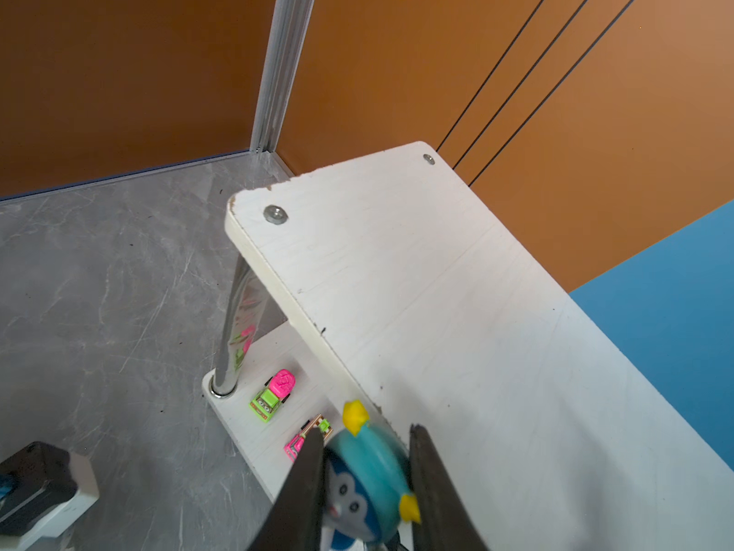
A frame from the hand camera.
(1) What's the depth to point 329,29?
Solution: It's about 513 mm away.
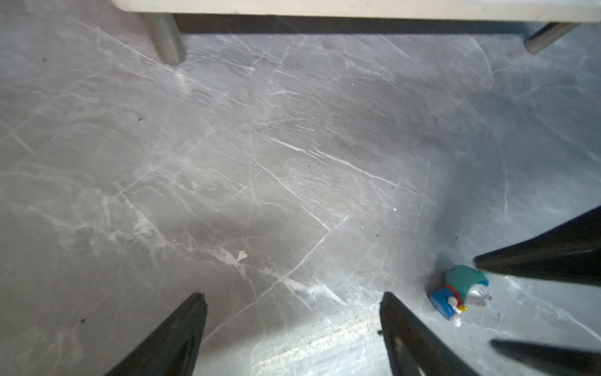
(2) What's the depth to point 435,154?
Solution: It's about 215 mm away.
